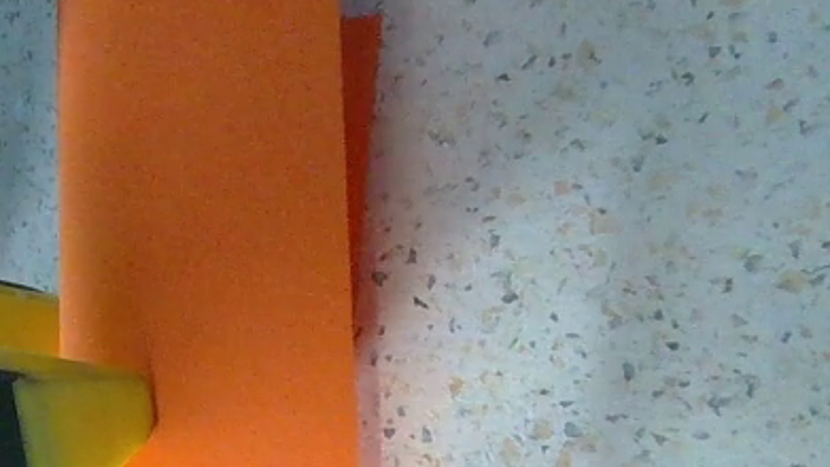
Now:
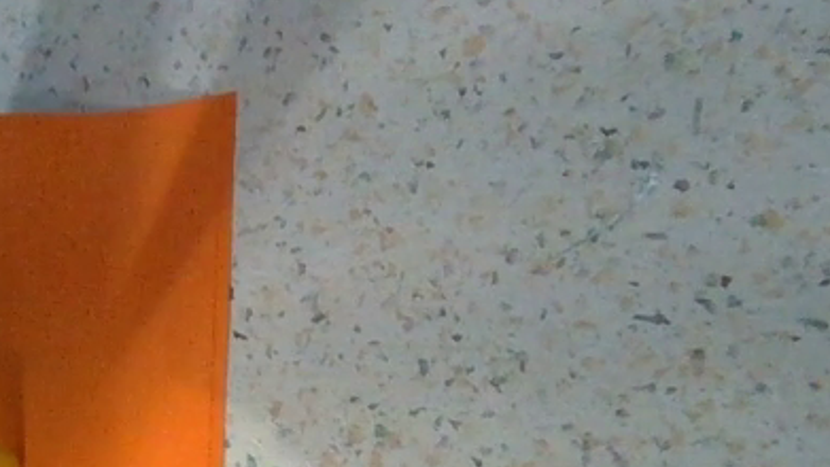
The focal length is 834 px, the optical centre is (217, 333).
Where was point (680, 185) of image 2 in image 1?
out of view
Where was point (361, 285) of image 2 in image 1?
[563, 269]
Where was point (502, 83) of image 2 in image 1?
[769, 46]
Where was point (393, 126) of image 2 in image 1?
[619, 86]
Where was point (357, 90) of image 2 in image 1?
[577, 36]
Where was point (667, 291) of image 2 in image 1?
out of view
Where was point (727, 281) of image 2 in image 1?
out of view
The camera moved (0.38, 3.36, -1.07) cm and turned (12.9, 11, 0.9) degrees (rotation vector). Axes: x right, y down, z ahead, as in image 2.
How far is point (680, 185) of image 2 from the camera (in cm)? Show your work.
Same point in image 1: out of view, so can't triangulate
Depth ~ 13.9 cm
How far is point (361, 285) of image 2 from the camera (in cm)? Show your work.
Same point in image 1: (563, 269)
Lens distortion: small
Without the rotation = (563, 269) rotated by (-12.9, -11, -0.9) degrees = (389, 453)
Parallax in y = 453 - 285 = 168 px
Pixels from centre = 453 - 333 = 120 px
Depth = (focal length * move down - pixels from centre * move ahead) / parallax = (834 * 3.36 - 120 * (-1.07)) / 168 = (2802.24 - (-128.4)) / 168 = 2930.64 / 168 = 17.4 cm
